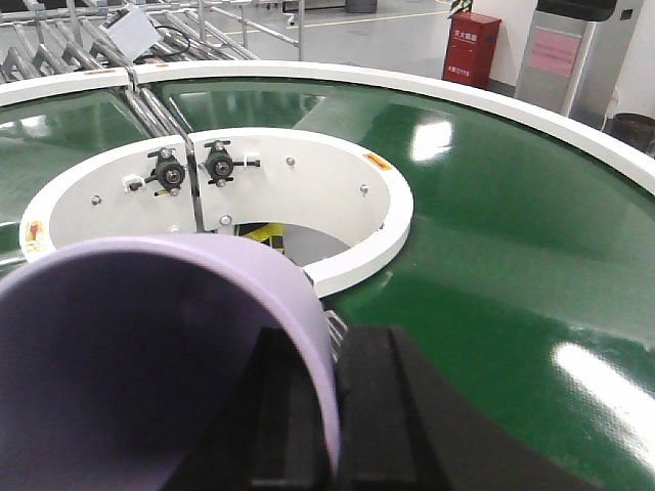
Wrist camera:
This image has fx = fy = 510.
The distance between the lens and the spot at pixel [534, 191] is 101 centimetres.
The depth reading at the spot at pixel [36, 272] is 11 centimetres.
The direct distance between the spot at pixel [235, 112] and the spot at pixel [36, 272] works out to 127 centimetres.
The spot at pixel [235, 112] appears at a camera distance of 132 centimetres.
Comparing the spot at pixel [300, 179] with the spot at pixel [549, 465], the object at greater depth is the spot at pixel [300, 179].
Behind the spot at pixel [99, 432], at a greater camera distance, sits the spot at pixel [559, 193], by 86 centimetres.
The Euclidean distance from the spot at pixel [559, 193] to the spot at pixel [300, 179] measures 54 centimetres.
